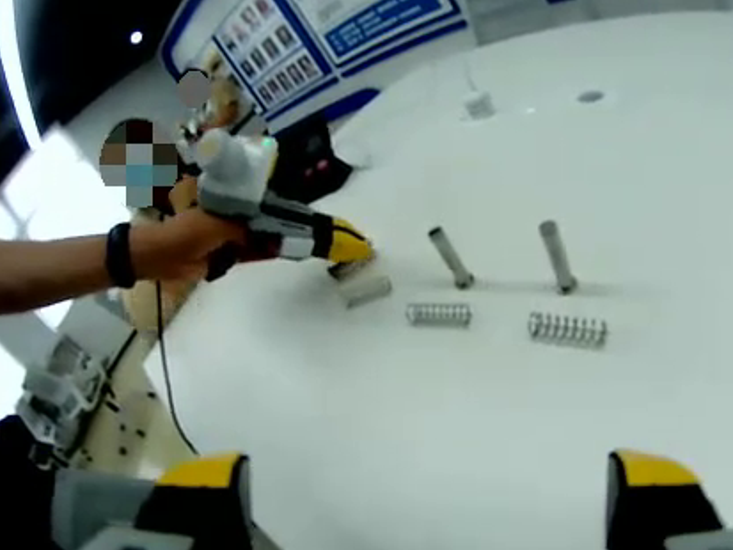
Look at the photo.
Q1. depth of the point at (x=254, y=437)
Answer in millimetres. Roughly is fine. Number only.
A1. 312

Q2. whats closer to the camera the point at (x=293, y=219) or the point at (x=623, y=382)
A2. point at (x=623, y=382)

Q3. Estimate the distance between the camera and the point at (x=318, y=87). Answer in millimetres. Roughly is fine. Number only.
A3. 2943

